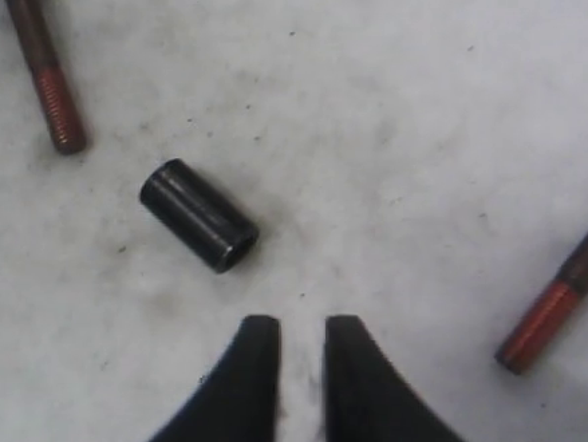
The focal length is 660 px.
What's the camera depth reading for the spot at pixel (110, 377)?
[1] 11.6 cm [2] 20.5 cm
[2]
What's the camera depth reading for the spot at pixel (8, 367)?
[1] 21.0 cm [2] 30.6 cm
[1]
What's the camera depth reading for the spot at pixel (51, 158)?
[1] 14.4 cm [2] 21.7 cm
[2]
What's the camera depth reading for the spot at pixel (97, 235)?
[1] 21.2 cm [2] 12.4 cm
[1]
What's the camera depth reading for the spot at pixel (125, 127)?
[1] 21.5 cm [2] 38.9 cm [3] 70.4 cm [4] 127.3 cm
[1]
What's the camera depth reading for the spot at pixel (402, 188)?
[1] 19.9 cm [2] 12.8 cm
[1]
If you measured straight from the spot at pixel (97, 235) to the spot at pixel (314, 221) with a ruler, what would you get?
[1] 4.6 cm [2] 7.0 cm
[2]
distance from camera to the spot at pixel (314, 221)?
[1] 20.2 cm [2] 34.2 cm
[1]
